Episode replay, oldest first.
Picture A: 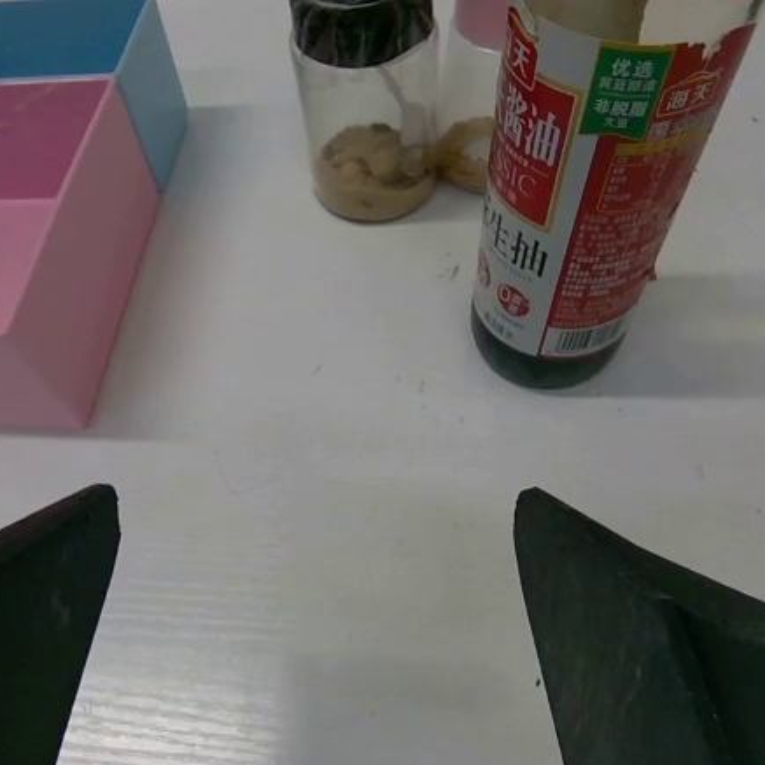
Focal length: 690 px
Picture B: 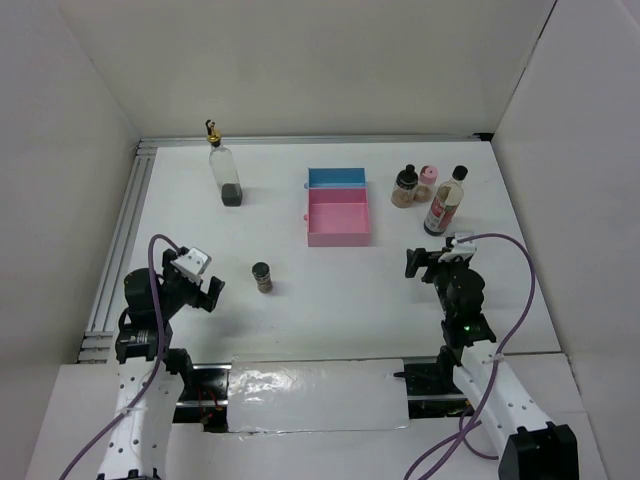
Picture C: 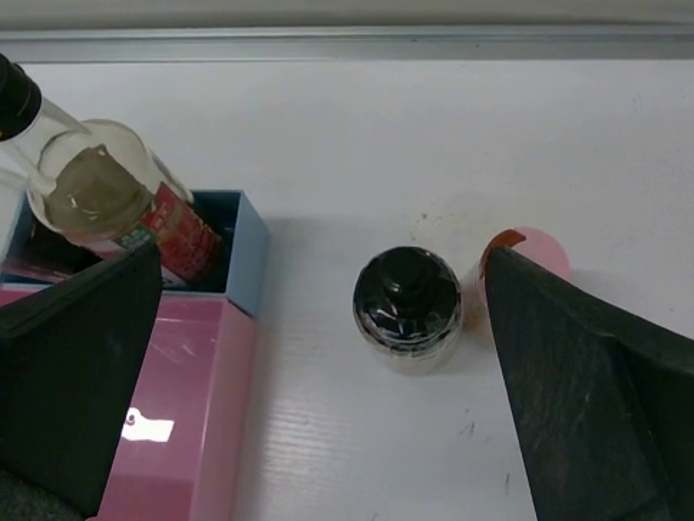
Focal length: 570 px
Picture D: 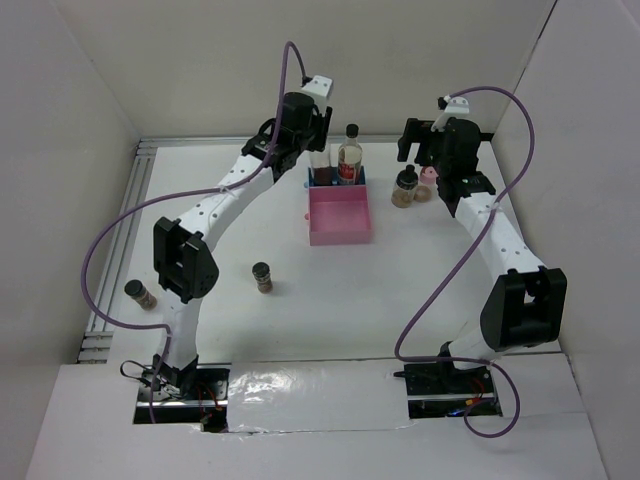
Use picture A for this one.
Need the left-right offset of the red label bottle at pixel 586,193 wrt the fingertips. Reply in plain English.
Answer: About 77 mm to the right, I think.
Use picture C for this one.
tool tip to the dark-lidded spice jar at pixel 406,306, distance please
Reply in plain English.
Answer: I estimate 147 mm.
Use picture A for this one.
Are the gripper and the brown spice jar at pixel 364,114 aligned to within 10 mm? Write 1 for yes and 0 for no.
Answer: 0
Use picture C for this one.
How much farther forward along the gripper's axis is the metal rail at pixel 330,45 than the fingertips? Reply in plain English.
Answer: 358 mm more.
